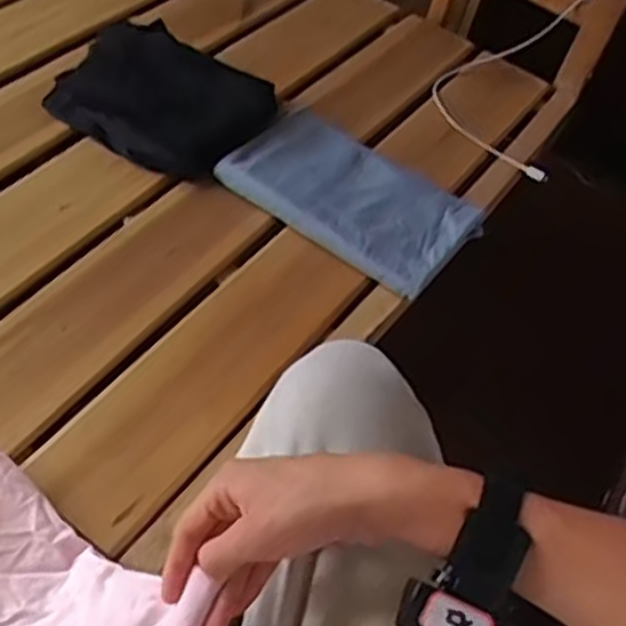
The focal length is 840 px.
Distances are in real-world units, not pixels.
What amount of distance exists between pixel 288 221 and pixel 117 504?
0.412 metres

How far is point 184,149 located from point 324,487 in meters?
0.670

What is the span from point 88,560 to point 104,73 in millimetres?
655

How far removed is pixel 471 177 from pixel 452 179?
3.0cm

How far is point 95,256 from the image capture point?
0.887 metres

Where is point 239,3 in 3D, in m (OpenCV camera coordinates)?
(-0.122, -0.513, 1.382)

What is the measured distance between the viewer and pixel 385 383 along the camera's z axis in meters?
0.627

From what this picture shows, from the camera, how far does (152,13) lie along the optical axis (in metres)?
1.288

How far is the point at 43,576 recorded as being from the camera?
0.669m

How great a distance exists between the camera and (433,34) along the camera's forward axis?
1.410 m

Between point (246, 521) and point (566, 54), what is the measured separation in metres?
1.140

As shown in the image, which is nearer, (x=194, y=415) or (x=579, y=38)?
(x=194, y=415)

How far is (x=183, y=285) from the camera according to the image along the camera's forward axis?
3.016ft

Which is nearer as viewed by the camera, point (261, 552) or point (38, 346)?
point (261, 552)

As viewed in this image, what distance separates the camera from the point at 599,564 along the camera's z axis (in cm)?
44.9

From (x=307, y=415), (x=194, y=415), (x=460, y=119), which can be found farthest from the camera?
(x=460, y=119)

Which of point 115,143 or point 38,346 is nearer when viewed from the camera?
point 38,346

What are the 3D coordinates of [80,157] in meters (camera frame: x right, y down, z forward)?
(-0.292, -0.195, 1.042)

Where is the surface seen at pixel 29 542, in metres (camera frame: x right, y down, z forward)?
(-0.232, 0.187, 0.685)

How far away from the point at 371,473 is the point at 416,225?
595 mm

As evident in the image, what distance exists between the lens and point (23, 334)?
0.829 m

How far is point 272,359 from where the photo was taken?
0.851 metres

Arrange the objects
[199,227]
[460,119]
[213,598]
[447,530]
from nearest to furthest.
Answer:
[447,530] < [213,598] < [199,227] < [460,119]
